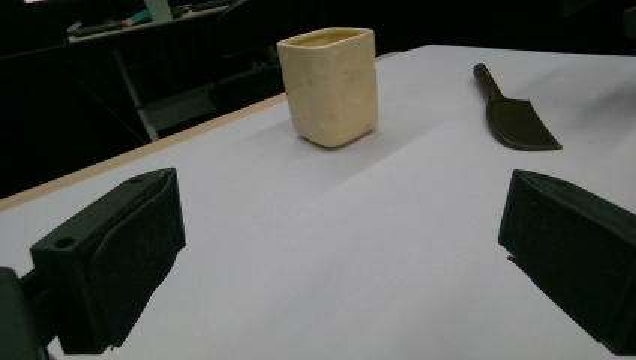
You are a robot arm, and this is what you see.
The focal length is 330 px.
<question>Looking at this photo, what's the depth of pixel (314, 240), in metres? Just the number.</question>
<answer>0.249</answer>
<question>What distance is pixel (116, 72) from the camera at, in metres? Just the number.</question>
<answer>1.467</answer>
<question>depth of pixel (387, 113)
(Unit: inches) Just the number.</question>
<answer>16.9</answer>
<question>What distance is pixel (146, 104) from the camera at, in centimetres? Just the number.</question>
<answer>155.3</answer>
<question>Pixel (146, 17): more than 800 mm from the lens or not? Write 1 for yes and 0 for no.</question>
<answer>1</answer>
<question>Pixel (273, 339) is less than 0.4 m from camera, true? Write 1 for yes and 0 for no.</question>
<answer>1</answer>
